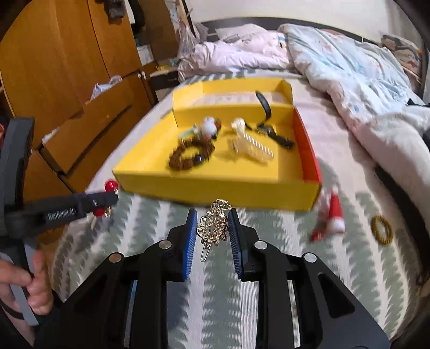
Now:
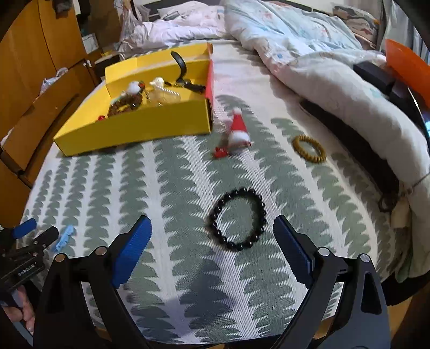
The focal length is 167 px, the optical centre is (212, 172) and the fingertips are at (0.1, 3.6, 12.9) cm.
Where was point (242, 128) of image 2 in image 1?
[340, 214]
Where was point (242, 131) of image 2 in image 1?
[341, 217]
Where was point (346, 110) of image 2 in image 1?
[416, 189]
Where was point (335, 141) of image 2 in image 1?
[398, 215]
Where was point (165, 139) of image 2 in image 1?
[262, 213]
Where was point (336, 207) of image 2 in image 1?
[389, 286]
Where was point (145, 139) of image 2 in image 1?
[236, 204]
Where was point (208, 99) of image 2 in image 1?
[320, 184]
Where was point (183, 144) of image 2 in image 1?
[282, 223]
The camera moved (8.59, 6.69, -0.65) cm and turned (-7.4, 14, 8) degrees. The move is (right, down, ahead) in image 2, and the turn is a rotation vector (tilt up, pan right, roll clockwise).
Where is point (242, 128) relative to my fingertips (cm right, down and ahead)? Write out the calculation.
In image 1: (340, 214)
Lens distortion: too large to triangulate
Depth by eye ≈ 21.1 cm
Right of the camera ≈ 3.9 cm
Down from the camera ≈ -5.8 cm
Offset = (right, down, depth) - fingertips = (3.9, -5.8, 21.1) - (0.1, 3.6, 12.9) = (3.8, -9.4, 8.2) cm
Would the fingertips close on that exact spot? no
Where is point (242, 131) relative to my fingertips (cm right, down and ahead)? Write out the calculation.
In image 1: (341, 217)
Lens distortion: too large to triangulate
Depth by eye ≈ 20.8 cm
Right of the camera ≈ 3.9 cm
Down from the camera ≈ -5.3 cm
Offset = (right, down, depth) - fingertips = (3.9, -5.3, 20.8) - (0.1, 3.6, 12.9) = (3.8, -8.9, 7.9) cm
Would the fingertips close on that exact spot? no
